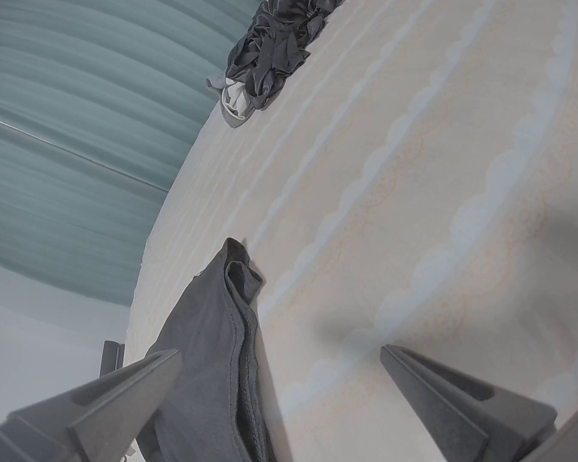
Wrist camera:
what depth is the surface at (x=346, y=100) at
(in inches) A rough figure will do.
around 8 inches
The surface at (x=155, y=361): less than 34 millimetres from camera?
no
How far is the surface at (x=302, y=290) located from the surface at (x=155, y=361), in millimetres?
around 106 millimetres
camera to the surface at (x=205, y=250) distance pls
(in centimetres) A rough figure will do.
around 34 centimetres
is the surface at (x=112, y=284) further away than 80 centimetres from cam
yes
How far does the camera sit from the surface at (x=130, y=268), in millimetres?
around 1876 millimetres
